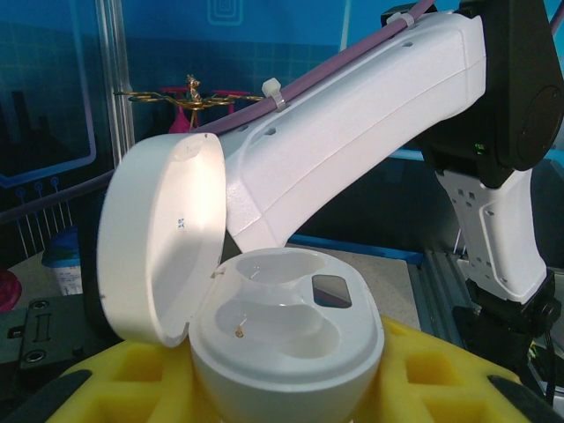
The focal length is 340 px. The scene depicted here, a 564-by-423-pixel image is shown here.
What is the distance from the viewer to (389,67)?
17.6 centimetres

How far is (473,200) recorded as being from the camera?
0.962ft

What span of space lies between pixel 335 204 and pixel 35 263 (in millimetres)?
602

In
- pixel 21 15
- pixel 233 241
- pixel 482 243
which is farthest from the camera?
pixel 21 15

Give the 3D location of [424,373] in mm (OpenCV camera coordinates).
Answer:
(29, 33, 70)

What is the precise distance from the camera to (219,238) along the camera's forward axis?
0.100m

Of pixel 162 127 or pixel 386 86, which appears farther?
pixel 162 127

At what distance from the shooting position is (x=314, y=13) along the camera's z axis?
0.654 meters

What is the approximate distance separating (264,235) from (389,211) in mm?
642

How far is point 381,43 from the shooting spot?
0.199 m

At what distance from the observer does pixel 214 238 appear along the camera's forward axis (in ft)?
0.320

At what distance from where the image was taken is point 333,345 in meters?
0.064

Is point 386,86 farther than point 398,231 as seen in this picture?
No

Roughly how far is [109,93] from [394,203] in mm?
678

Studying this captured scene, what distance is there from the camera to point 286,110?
169 mm

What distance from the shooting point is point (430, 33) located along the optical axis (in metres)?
0.187

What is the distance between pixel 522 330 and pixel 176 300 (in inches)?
18.73

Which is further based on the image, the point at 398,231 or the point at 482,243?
the point at 398,231

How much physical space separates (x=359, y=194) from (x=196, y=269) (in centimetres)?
69.3

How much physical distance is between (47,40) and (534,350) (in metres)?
0.942

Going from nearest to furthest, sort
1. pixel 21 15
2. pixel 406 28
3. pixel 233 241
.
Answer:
pixel 233 241
pixel 406 28
pixel 21 15

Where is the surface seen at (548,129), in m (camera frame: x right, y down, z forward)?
(0.186, -0.057, 0.237)

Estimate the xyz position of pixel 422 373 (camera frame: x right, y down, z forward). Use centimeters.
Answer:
(2.9, 3.3, 7.0)
